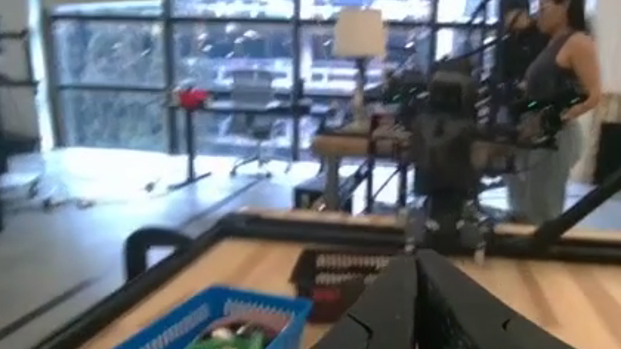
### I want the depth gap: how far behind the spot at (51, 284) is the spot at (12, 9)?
Approx. 7.0 feet.

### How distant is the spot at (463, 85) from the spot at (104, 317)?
Approx. 1.6 feet.

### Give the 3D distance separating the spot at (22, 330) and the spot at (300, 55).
Approx. 10.8 feet.

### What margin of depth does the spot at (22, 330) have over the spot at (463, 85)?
Approx. 5.4 feet.

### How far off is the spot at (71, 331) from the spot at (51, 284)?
Approx. 8.2 feet.

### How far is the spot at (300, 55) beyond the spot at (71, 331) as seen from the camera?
Approx. 13.9 feet.

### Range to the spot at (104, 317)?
Approx. 1.7 feet.

